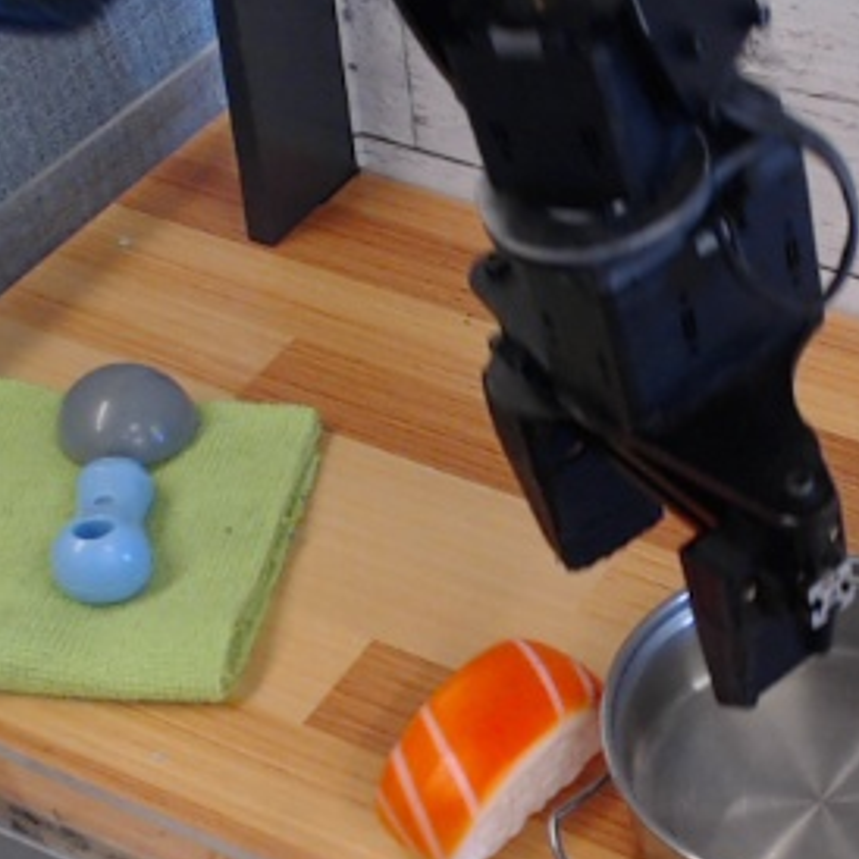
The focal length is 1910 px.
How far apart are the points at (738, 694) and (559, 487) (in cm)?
6.1
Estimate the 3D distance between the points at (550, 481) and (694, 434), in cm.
6.3
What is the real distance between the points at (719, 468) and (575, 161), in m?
0.059
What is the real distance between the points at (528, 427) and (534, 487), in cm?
1.8
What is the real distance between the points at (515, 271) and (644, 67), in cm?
8.5
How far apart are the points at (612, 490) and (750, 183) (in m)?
0.098
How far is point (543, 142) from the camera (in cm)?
30.3
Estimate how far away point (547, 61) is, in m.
0.290
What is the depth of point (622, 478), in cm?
40.6
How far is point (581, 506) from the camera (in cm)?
40.2
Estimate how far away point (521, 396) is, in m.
0.379
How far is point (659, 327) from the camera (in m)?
0.329
